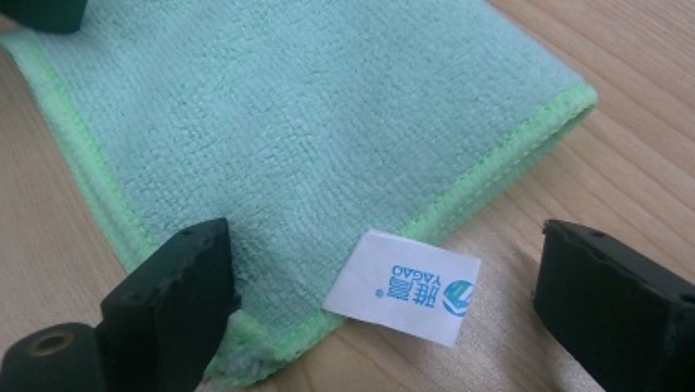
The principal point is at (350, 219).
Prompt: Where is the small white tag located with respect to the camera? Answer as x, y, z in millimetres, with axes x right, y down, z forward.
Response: (12, 15, 93)

